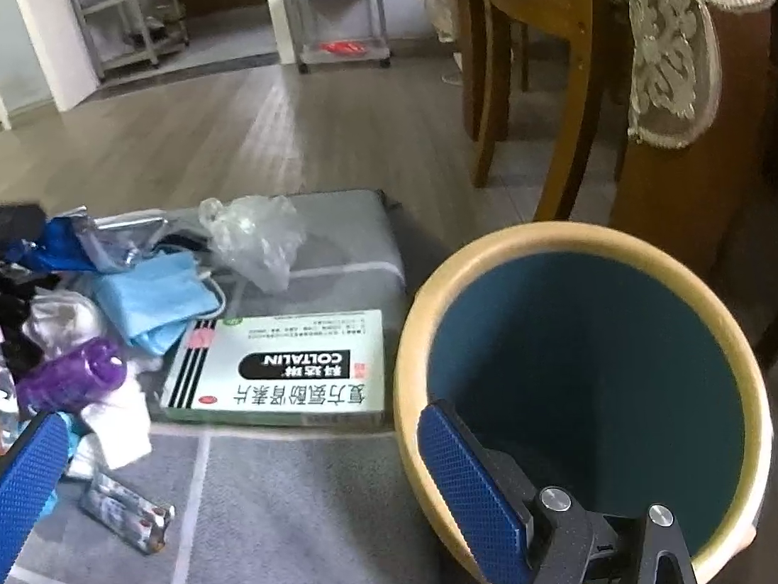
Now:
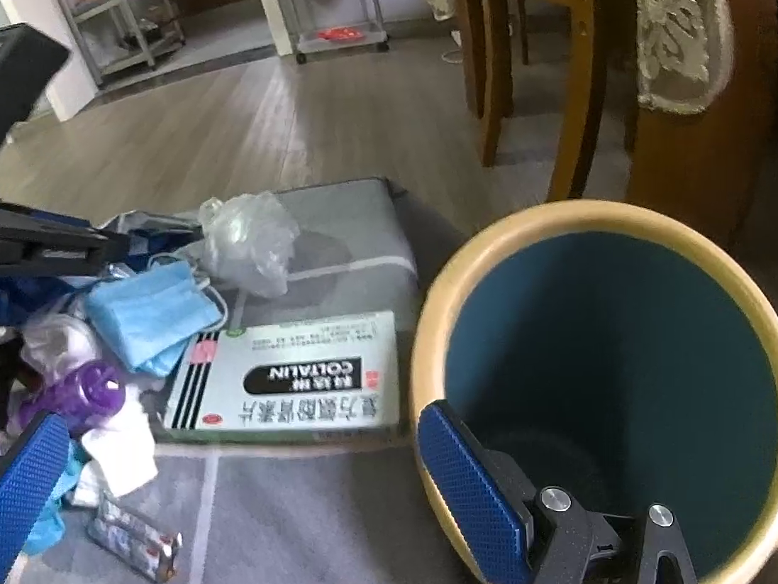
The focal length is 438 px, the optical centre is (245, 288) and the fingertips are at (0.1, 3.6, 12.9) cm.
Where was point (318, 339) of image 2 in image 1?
[311, 331]
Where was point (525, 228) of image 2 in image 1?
[510, 244]
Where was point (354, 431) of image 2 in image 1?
[341, 417]
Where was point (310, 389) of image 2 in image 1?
[301, 377]
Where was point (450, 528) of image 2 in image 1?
[441, 521]
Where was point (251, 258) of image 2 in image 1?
[262, 253]
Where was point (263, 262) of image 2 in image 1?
[271, 258]
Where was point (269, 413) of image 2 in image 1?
[263, 396]
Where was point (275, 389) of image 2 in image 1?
[269, 375]
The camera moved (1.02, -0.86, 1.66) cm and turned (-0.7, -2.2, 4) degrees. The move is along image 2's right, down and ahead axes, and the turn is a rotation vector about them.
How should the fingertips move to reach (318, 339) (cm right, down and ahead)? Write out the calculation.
In image 1: (311, 331)
Lens distortion: small
Without the rotation = (311, 331) rotated by (0.7, 2.2, -4) degrees = (331, 321)
Disparity in y = 321 − 339 = -18 px
Pixels from centre = 321 − 288 = 33 px
Depth = (focal length × move down − pixels from centre × move ahead) ÷ disparity = (438 × (-0.86) − 33 × 1.66) ÷ (-18) = (-376.68 − 54.78) ÷ (-18) = -431.46 ÷ (-18) = 24.0 cm
Right of the camera = (x − centre x) × depth ÷ focal length = (318 − 245) × 24.0 ÷ 438 = 4.0 cm
Down from the camera = (y − centre y) × depth ÷ focal length = (339 − 288) × 24.0 ÷ 438 = 2.8 cm
From the fingertips = (right, down, depth) − fingertips = (4.0, 2.8, 24.0) − (0.1, 3.6, 12.9) = (3.9, -0.8, 11.1) cm
Between the fingers? no
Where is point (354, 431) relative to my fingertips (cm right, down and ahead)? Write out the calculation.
In image 1: (341, 417)
Lens distortion: too large to triangulate
Depth ≈ 19.8 cm
Right of the camera ≈ 5.3 cm
Down from the camera ≈ 6.9 cm
From the fingertips = (right, down, depth) − fingertips = (5.3, 6.9, 19.8) − (0.1, 3.6, 12.9) = (5.2, 3.3, 6.9) cm
Between the fingers? no
